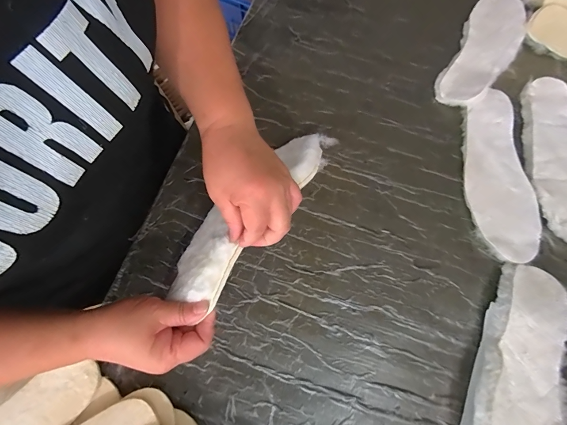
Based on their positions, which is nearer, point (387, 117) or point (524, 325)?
point (524, 325)

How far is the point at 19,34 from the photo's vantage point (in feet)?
0.542

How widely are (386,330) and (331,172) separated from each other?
0.725ft

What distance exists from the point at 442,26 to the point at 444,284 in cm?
45.5

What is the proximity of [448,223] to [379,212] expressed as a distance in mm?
97

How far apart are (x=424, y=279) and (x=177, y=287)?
0.307 metres

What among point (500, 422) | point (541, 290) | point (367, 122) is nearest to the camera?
point (500, 422)

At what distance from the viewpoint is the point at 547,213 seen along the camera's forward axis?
0.438 m

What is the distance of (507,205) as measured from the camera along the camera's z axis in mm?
440

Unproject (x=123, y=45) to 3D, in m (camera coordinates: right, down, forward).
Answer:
(-0.110, -0.116, 0.216)

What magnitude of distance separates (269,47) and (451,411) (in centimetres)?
57.2

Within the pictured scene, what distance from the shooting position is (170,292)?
336 millimetres

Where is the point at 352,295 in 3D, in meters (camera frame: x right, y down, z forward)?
(0.089, 0.105, 0.409)

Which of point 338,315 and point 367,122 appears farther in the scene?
point 367,122

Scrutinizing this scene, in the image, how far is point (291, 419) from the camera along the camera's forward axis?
1.177ft

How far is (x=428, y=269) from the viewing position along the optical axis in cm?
42.3

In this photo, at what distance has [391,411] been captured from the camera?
0.367 m

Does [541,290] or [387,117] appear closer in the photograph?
[541,290]

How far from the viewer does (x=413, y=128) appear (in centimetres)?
49.2

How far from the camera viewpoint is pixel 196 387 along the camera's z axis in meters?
0.362

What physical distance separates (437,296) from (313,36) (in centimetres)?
45.4

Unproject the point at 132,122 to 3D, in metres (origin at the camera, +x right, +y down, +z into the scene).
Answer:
(-0.114, -0.068, 0.238)

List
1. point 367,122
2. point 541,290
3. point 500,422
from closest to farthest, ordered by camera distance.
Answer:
point 500,422 < point 541,290 < point 367,122
